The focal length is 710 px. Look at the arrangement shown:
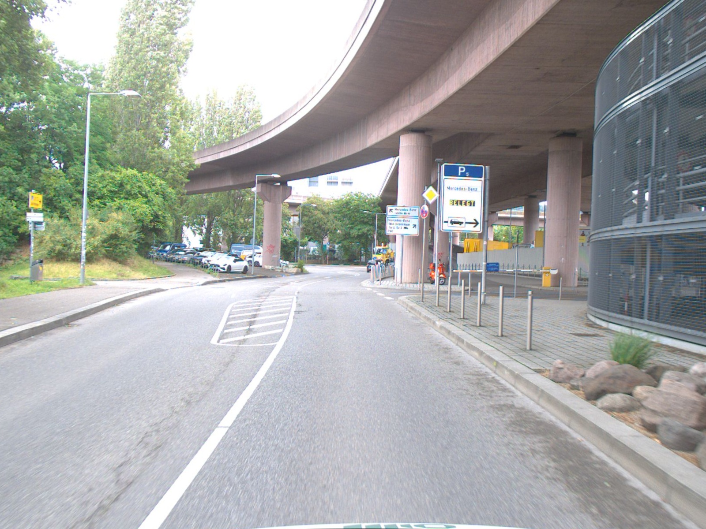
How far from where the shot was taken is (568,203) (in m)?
42.6

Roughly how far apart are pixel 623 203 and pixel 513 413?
31.2ft

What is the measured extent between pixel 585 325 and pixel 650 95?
4981mm

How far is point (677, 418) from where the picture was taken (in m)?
5.58

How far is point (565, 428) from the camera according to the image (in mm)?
6743

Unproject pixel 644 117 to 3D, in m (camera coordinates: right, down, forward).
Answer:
(5.83, -2.82, 14.19)

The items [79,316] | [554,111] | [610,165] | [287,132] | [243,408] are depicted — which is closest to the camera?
[243,408]

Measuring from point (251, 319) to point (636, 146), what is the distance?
9.79 m

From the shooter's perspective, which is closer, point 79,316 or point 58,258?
point 79,316

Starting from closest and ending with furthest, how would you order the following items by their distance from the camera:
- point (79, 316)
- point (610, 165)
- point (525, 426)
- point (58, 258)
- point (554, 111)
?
1. point (525, 426)
2. point (610, 165)
3. point (79, 316)
4. point (554, 111)
5. point (58, 258)

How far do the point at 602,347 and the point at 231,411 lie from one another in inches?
278

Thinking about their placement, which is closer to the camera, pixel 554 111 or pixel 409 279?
pixel 554 111

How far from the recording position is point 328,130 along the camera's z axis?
59.1 metres

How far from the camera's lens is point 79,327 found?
619 inches

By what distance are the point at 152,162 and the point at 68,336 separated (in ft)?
134

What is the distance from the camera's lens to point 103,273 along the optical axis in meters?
40.3

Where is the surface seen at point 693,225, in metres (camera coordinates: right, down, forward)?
(5.73, -0.62, 11.91)

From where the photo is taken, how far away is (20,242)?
153 ft

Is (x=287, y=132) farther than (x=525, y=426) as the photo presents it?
Yes

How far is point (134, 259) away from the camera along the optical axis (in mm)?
45481

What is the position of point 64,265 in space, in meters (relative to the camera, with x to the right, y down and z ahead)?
(-16.21, 0.07, 40.31)

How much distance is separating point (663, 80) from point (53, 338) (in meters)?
12.5

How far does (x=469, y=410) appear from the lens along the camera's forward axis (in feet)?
24.4
